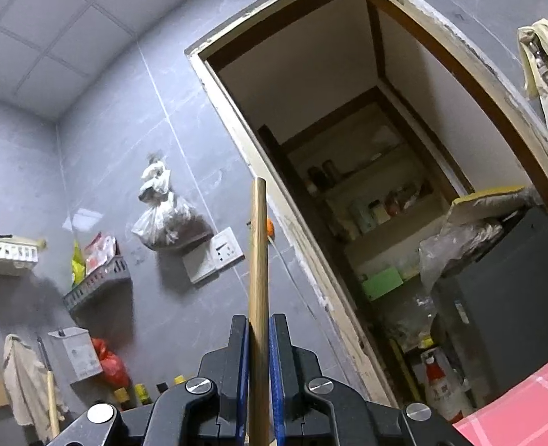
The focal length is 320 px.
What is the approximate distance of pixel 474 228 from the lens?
1046 millimetres

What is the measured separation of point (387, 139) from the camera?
6.618 feet

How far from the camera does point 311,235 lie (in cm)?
78.8

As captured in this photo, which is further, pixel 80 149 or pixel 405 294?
pixel 405 294

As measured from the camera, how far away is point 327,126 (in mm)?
2154

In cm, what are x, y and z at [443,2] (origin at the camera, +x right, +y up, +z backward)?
(54.7, 70.3, -71.2)

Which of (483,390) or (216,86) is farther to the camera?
(483,390)

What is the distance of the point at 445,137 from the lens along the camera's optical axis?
5.134 ft

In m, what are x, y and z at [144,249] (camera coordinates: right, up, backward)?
(-0.399, -0.078, -0.919)

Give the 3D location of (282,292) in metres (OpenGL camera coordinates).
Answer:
(0.022, -0.169, -0.760)

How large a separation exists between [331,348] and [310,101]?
1697 millimetres

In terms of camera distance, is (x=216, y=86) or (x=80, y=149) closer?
(x=216, y=86)

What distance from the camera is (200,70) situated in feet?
3.230

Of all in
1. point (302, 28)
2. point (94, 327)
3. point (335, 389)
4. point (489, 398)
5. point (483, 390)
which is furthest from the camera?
point (302, 28)

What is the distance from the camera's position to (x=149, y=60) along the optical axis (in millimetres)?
1087

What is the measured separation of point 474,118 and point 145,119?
1332 millimetres

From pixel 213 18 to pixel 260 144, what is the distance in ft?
1.949

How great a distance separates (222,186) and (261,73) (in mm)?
998

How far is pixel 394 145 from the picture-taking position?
1980 millimetres

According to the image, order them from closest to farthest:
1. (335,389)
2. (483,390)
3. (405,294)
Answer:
(335,389) → (483,390) → (405,294)

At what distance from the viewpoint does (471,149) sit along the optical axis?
1.328 m

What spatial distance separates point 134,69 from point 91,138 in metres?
0.338

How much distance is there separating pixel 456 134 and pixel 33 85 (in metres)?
2.061
